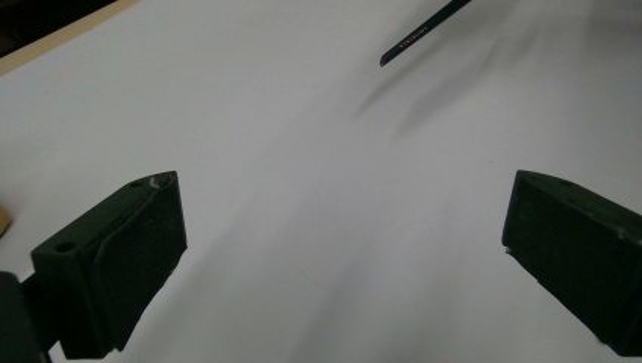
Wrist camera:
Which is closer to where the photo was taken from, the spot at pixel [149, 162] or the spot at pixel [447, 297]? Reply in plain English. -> It's the spot at pixel [447, 297].
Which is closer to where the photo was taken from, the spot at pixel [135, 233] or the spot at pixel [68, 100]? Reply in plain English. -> It's the spot at pixel [135, 233].
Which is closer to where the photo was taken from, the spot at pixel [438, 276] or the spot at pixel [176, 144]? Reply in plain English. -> It's the spot at pixel [438, 276].
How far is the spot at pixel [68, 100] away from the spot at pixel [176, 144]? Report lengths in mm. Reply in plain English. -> 120 mm
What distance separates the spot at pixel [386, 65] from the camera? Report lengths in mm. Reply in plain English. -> The camera is 243 mm from the spot at pixel [386, 65].
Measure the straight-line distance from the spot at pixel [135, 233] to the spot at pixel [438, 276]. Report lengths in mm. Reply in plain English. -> My estimate is 120 mm.
